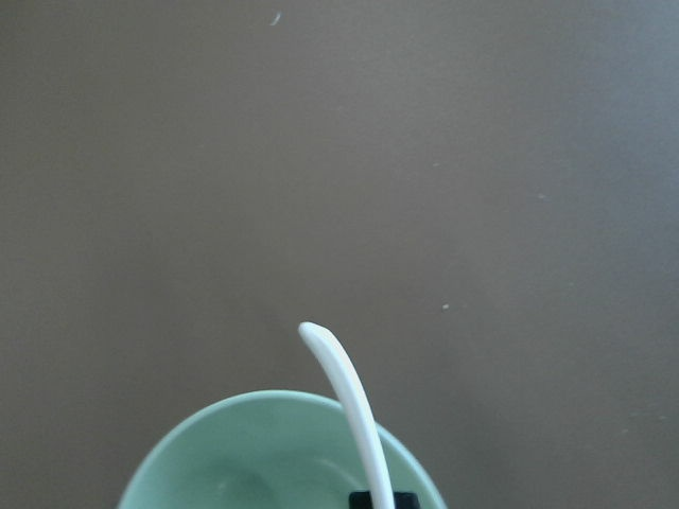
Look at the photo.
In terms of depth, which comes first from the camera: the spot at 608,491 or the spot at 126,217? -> the spot at 608,491
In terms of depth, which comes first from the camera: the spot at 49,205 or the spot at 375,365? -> the spot at 375,365
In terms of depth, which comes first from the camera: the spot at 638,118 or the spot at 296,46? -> the spot at 638,118
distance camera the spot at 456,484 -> 9.1 inches
